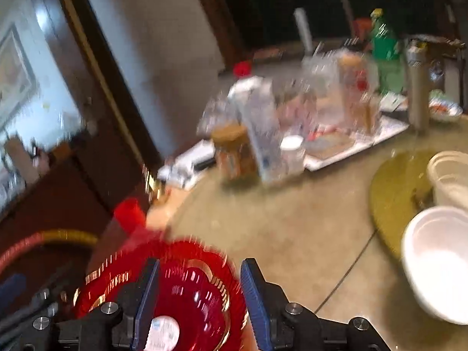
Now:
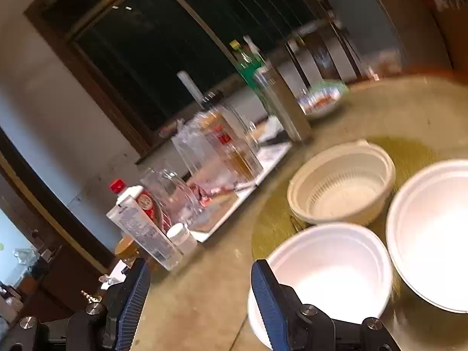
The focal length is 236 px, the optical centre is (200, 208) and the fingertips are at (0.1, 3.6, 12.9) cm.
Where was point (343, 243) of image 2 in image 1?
out of view
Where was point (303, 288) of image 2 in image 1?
[424, 260]
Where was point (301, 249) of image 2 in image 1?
[441, 221]
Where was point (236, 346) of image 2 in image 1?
[337, 293]
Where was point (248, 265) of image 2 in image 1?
[358, 215]
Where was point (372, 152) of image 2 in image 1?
out of view
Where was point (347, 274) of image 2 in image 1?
[463, 265]
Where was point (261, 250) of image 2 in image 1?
[385, 205]
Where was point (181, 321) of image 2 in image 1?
[270, 242]
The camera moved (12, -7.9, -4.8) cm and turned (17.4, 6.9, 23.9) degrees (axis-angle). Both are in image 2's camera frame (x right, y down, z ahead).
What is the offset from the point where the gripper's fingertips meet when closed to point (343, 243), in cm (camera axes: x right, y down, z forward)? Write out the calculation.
Match in image 1: out of view, so can't triangulate
Depth ≈ 18.8 cm
Right of the camera ≈ 13.4 cm
Down from the camera ≈ 3.3 cm
Offset = (right, down, depth) − fingertips = (13.4, 3.3, 18.8) − (0.1, 3.6, 12.9) = (13.3, -0.3, 5.9) cm
Between the fingers? no
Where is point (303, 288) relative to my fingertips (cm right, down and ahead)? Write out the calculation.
Match in image 1: (424, 260)
Lens distortion: too large to triangulate
Depth ≈ 21.3 cm
Right of the camera ≈ 10.5 cm
Down from the camera ≈ 8.1 cm
Offset = (right, down, depth) − fingertips = (10.5, 8.1, 21.3) − (0.1, 3.6, 12.9) = (10.4, 4.5, 8.4) cm
Between the fingers? no
